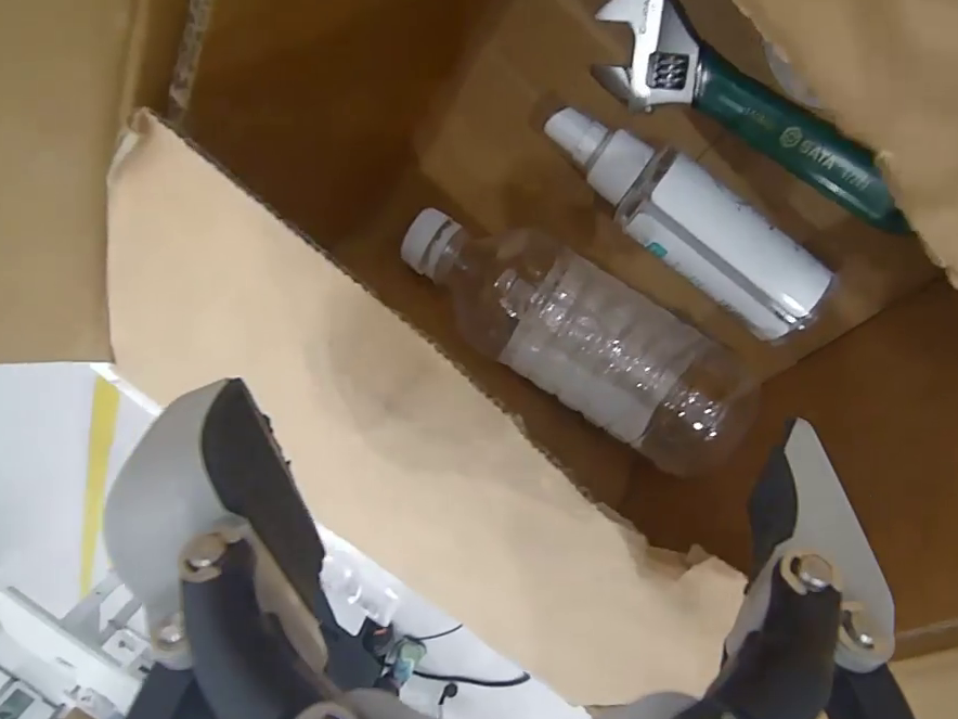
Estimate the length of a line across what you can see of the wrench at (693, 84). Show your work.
Actual span ≈ 14.3 cm
Edges: (599, 9), (870, 224)
Span in the image = √((870 - 599)² + (224 - 9)²) = 346 px
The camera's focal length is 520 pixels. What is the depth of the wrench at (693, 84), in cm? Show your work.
Distance from the camera = focal length × actual span / span in the image = 520 × 14.3 / 346 = 21.5 cm
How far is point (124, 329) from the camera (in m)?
0.163
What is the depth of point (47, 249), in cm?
12.7
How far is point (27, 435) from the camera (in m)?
2.240
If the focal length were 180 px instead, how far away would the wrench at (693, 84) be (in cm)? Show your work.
Distance from the camera = focal length × actual span / span in the image = 180 × 14.3 / 346 = 7.4 cm
